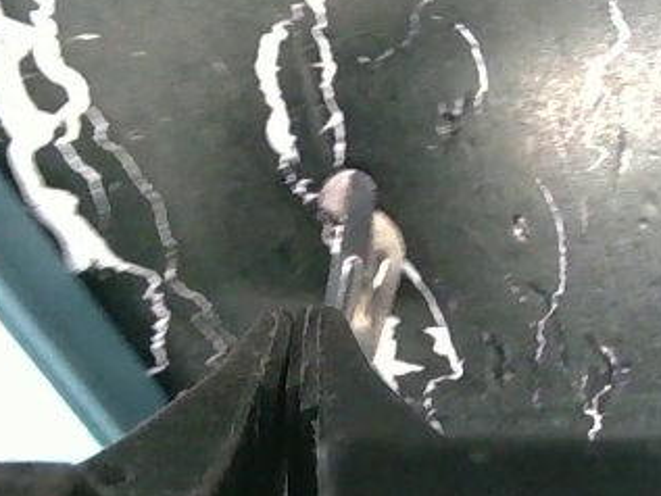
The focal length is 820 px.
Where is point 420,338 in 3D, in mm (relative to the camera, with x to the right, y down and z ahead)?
(19, 19, 177)

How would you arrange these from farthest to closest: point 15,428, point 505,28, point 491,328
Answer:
point 15,428 > point 491,328 > point 505,28

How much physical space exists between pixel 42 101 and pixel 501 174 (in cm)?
9.1

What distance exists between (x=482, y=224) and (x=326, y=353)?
0.200 feet

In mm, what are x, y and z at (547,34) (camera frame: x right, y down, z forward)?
(39, -38, 146)

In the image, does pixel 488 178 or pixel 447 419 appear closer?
pixel 488 178

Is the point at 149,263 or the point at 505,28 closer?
the point at 505,28

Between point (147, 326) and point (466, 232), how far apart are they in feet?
0.24

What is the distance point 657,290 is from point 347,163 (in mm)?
68

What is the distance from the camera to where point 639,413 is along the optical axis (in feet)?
0.59

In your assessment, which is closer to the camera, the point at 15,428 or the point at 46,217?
the point at 46,217

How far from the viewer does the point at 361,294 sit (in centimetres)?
17.0

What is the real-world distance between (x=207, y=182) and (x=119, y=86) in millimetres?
25

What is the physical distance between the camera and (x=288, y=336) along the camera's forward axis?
0.14 m

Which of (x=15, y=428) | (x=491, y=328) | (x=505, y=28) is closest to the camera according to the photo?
(x=505, y=28)

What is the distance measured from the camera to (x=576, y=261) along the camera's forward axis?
0.17 m

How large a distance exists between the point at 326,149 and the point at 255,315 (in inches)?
1.65

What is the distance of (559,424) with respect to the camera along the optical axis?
0.600 ft

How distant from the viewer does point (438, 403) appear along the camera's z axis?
0.604 feet

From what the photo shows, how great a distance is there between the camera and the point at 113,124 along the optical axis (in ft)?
0.53

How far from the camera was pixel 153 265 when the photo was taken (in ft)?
0.58

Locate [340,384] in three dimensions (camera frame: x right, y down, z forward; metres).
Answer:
(0.001, 0.017, 0.102)

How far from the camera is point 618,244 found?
162 millimetres
